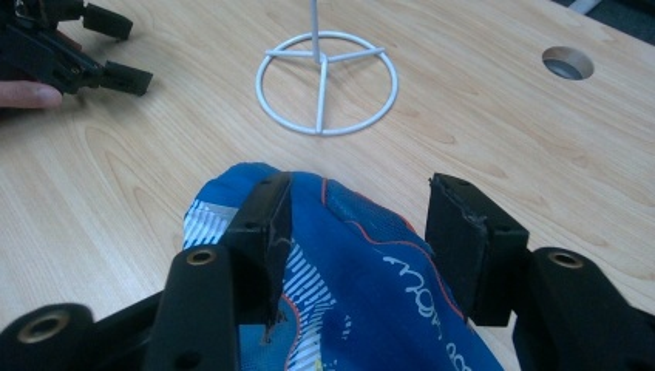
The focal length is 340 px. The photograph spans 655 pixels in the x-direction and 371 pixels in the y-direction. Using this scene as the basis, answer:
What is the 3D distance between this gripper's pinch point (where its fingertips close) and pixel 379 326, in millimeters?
56

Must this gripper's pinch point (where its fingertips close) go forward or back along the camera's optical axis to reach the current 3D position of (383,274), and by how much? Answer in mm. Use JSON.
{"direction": "forward", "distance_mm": 23}

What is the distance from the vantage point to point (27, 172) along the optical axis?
0.282 metres

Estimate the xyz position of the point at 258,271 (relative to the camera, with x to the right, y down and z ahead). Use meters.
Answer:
(-0.015, 0.020, 0.076)

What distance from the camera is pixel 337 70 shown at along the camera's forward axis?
0.338 m

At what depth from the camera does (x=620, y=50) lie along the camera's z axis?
1.158ft

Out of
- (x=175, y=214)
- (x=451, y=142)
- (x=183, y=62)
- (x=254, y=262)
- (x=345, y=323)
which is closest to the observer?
(x=254, y=262)

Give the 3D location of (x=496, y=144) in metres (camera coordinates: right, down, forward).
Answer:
(0.150, -0.036, 0.295)

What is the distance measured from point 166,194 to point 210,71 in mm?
141

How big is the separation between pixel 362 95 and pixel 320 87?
0.142ft

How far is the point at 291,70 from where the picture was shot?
339 mm

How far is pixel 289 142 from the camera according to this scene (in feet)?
0.971

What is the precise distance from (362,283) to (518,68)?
1.034 ft

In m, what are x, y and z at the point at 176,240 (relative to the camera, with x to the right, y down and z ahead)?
(-0.113, 0.042, 0.253)

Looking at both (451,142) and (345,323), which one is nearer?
(345,323)

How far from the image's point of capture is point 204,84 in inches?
13.09

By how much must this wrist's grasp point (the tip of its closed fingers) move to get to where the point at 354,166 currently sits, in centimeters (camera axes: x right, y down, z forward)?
(1.5, -2.3, 17.2)

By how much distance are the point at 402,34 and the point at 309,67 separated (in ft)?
0.367

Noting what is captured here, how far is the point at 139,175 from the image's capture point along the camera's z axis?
0.280 metres

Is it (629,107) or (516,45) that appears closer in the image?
(629,107)

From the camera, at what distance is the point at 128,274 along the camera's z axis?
0.790ft

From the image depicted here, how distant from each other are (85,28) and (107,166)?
163 mm

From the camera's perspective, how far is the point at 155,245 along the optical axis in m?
0.251

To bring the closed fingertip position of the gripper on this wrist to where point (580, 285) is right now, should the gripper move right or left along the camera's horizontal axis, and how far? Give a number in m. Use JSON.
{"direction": "right", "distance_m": 0.037}

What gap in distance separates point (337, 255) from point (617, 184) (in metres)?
0.272

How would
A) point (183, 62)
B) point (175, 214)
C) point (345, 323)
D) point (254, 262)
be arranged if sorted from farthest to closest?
1. point (183, 62)
2. point (175, 214)
3. point (345, 323)
4. point (254, 262)

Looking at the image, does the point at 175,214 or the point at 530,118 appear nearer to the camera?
the point at 175,214
